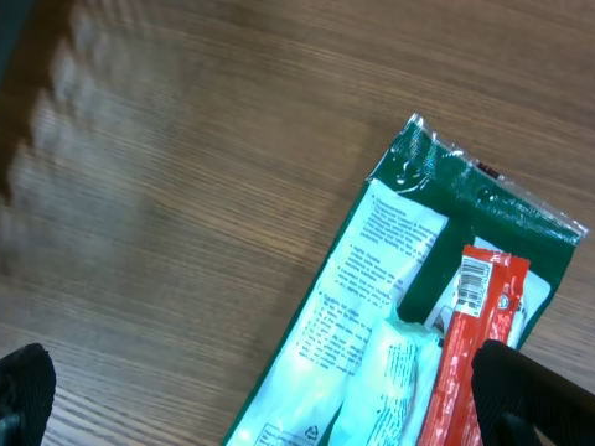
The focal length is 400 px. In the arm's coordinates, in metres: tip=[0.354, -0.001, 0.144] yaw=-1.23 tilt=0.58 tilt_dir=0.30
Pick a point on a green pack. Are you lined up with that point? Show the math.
Green pack: pixel (438, 205)
Spot straight below the gripper: (256, 308)
Gap right in the image ≈ 0.113 m
Gap up in the image ≈ 0.065 m
Image right, in the arm's axes = (cos(yaw), sin(yaw)) = (cos(-1.23), sin(-1.23)) = (0.334, -0.942)
Image up, in the arm's axes = (-sin(yaw), cos(yaw)) = (0.942, 0.334)
Move = gap right × image right + gap up × image up = 0.113 × (0.334, -0.942) + 0.065 × (0.942, 0.334) = (0.099, -0.085) m
New position = tip + move = (0.354, -0.001) + (0.099, -0.085) = (0.453, -0.086) m
Distance to move = √(0.099² + (-0.085)²) = 0.130 m
Lined up (within 0.02 m)? 0.130 ≥ 0.02, so no
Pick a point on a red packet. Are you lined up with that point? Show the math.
Red packet: pixel (490, 285)
Spot straight below the gripper: (256, 308)
Gap right in the image ≈ 0.128 m
Gap up in the image ≈ 0.016 m
Image right, in the arm's axes = (cos(yaw), sin(yaw)) = (cos(-1.23), sin(-1.23)) = (0.334, -0.942)
Image up, in the arm's axes = (-sin(yaw), cos(yaw)) = (0.942, 0.334)
Move = gap right × image right + gap up × image up = 0.128 × (0.334, -0.942) + 0.016 × (0.942, 0.334) = (0.058, -0.115) m
New position = tip + move = (0.354, -0.001) + (0.058, -0.115) = (0.412, -0.116) m
Distance to move = √(0.058² + (-0.115)²) = 0.129 m
Lined up (within 0.02 m)? 0.129 ≥ 0.02, so no
